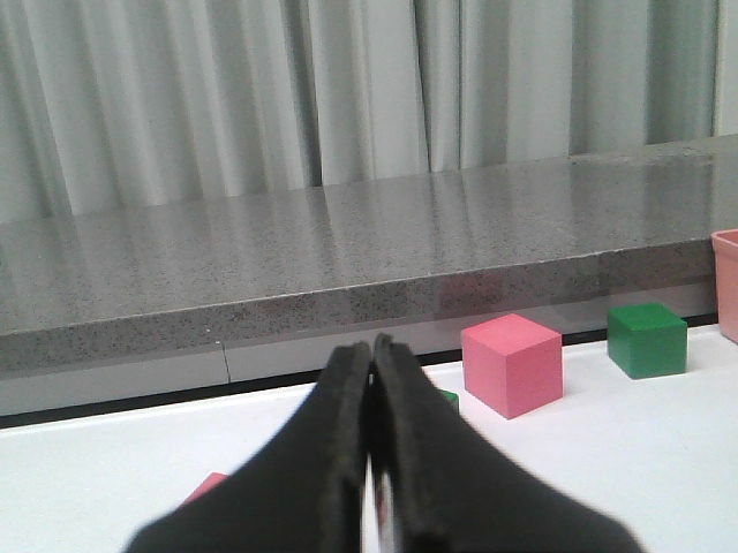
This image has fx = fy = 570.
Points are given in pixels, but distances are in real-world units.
<question>So how far is point (x=19, y=70) from point (x=687, y=415)?</question>
<answer>Approximately 1121 millimeters</answer>
<question>Say which is more distant from the camera: point (x=204, y=59) or point (x=595, y=317).</question>
<answer>Point (x=204, y=59)</answer>
<question>Which of these two is further from the camera: point (x=687, y=415), point (x=677, y=39)?</question>
<answer>Point (x=677, y=39)</answer>
<question>distance from point (x=294, y=125) to point (x=204, y=59)?</question>
<answer>Approximately 189 millimeters</answer>
<question>I'd like the distance from the camera to point (x=294, y=125).</question>
<answer>Approximately 1051 millimeters</answer>
<question>what is distance of point (x=19, y=70) to the camera</question>
<answer>Approximately 1006 millimeters</answer>
<question>distance camera point (x=164, y=61)</question>
<answer>Approximately 1026 millimeters</answer>
